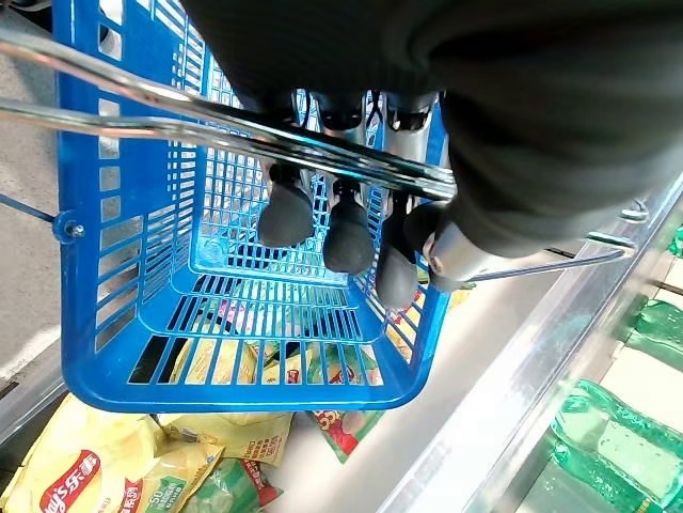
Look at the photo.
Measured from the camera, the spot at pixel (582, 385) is 28.8 cm away.
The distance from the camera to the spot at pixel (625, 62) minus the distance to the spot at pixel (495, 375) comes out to -20.9 cm.
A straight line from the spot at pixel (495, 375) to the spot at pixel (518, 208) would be 21.6 cm long.
